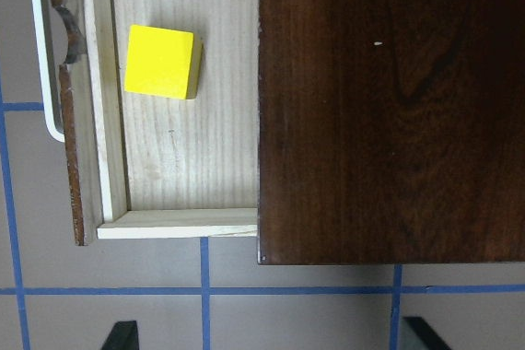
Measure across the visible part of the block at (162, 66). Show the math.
Physical span: about 4.9 cm
Endpoints: (159, 95), (167, 29)
Span in the image = sqrt((167 - 159)^2 + (95 - 29)^2) = 66 px
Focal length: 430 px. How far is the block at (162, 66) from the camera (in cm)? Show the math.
Distance from the camera = focal length * physical span / span in the image = 430 * 4.9 / 66 = 31.9 cm
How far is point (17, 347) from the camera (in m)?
0.571
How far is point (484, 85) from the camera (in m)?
0.283
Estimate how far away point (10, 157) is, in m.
0.522
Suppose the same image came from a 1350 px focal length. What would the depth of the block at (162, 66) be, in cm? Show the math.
Distance from the camera = focal length * physical span / span in the image = 1350 * 4.9 / 66 = 100.2 cm
